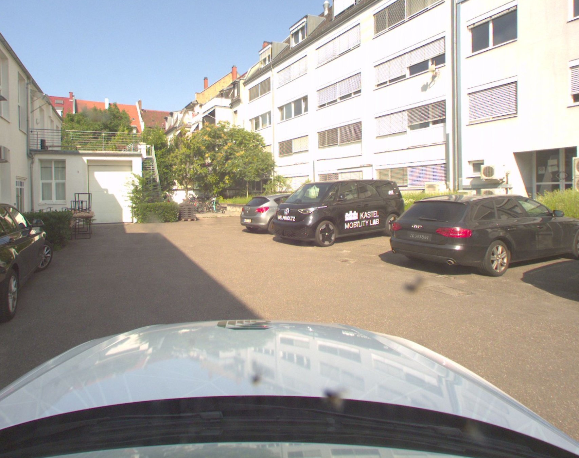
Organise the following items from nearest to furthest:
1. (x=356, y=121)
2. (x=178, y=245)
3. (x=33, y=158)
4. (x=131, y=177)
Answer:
(x=178, y=245) → (x=33, y=158) → (x=131, y=177) → (x=356, y=121)

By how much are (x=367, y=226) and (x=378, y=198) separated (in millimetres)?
1027

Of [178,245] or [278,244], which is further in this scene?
[278,244]

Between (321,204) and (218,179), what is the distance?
18.9 meters

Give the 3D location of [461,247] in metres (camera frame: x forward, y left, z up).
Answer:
(6.18, -2.85, -0.27)

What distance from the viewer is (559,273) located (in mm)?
6804

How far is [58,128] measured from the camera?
24.4m

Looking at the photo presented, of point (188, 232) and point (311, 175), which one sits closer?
point (188, 232)

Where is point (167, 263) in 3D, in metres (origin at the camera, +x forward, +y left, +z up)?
(6.94, 2.68, -0.75)

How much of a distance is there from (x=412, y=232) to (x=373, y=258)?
1.45m

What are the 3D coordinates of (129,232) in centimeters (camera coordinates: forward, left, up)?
(1248, 642, -17)

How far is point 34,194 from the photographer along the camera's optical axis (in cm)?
1540

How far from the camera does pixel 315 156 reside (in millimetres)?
24761

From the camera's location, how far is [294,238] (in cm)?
962

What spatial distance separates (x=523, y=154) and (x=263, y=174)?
2004cm

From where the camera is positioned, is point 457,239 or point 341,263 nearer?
point 457,239

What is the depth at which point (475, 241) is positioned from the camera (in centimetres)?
622

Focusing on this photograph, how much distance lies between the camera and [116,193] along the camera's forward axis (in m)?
18.0

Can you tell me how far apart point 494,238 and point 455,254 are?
0.75m

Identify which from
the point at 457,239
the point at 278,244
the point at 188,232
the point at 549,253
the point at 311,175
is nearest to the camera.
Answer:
the point at 457,239

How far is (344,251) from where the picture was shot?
29.2 feet

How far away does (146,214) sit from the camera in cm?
1652

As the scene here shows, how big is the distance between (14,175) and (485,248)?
17.2 meters
